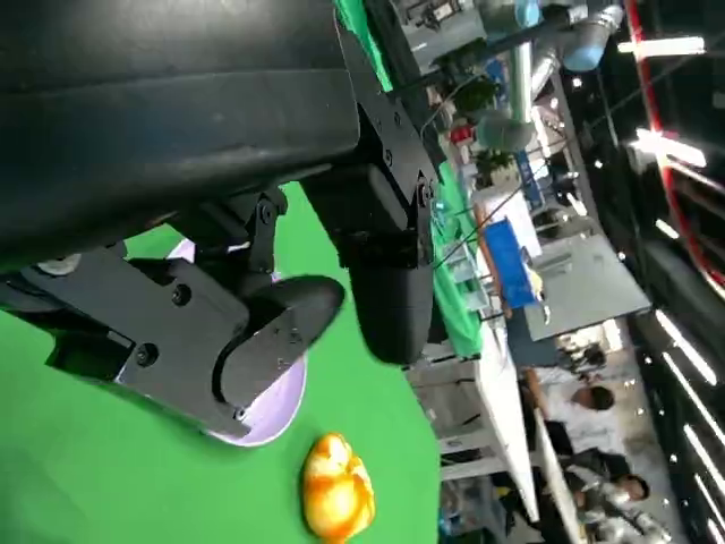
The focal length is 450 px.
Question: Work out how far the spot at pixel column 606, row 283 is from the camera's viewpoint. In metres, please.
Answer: 1.25 m.

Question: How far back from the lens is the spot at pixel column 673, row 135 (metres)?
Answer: 3.76 m.

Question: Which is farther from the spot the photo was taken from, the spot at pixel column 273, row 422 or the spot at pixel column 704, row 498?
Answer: The spot at pixel column 704, row 498.

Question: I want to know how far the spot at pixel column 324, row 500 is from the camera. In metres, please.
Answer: 0.43 m.

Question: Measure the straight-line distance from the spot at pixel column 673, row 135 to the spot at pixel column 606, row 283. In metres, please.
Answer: 3.39 m.

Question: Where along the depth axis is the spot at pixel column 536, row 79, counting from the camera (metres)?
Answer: 1.37 m.

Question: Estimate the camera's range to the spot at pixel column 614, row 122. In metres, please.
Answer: 4.58 m.

